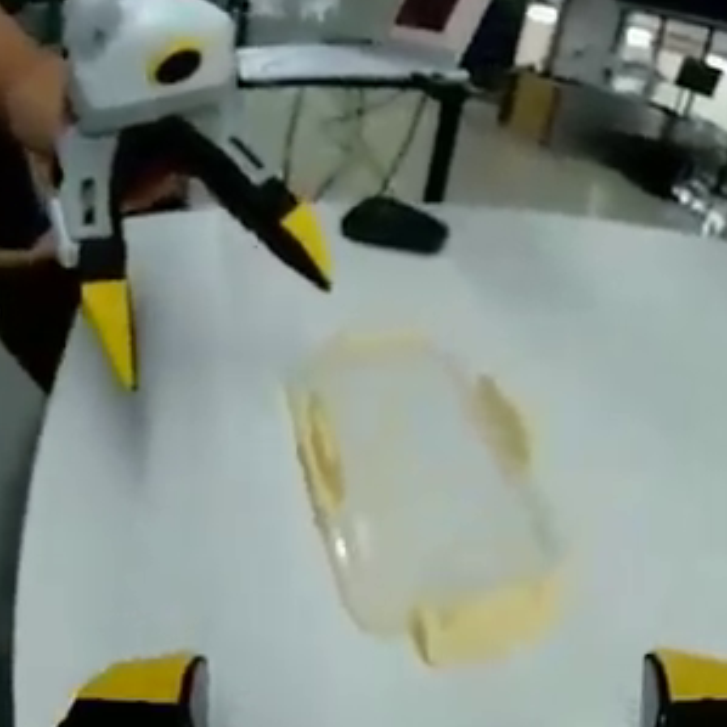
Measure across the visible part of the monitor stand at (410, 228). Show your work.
Real size ≈ 9.3 cm
Opposite edges: (348, 213), (445, 237)
Size in the image = √((445 − 348)² + (237 − 213)²) = 100 px
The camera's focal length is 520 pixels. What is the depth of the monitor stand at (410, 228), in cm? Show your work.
Distance = focal length × real size ÷ size in the image = 520 × 9.3 ÷ 100 = 48.4 cm
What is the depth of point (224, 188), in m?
0.242
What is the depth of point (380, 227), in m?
0.445
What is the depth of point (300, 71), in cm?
47.3
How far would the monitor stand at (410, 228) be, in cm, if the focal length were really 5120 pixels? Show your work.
Distance = focal length × real size ÷ size in the image = 5120 × 9.3 ÷ 100 = 476.2 cm
